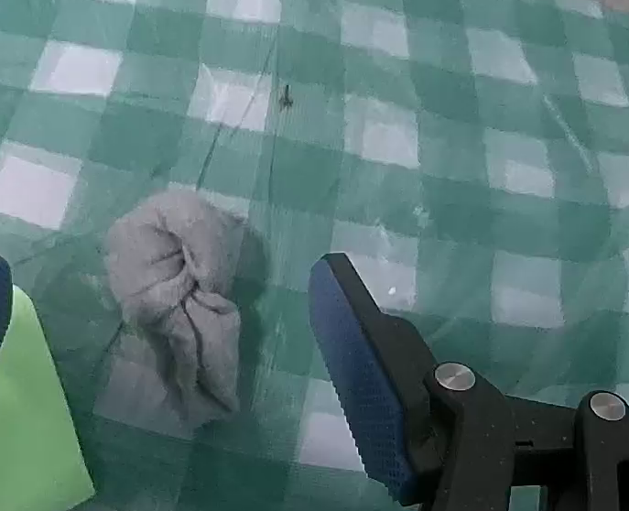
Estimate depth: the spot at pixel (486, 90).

approx. 25.6 centimetres

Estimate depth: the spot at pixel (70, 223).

approx. 19.4 centimetres

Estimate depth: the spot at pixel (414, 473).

approx. 7.7 centimetres

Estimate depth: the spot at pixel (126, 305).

approx. 16.7 centimetres

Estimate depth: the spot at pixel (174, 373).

approx. 18.4 centimetres

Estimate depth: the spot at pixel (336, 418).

approx. 19.4 centimetres

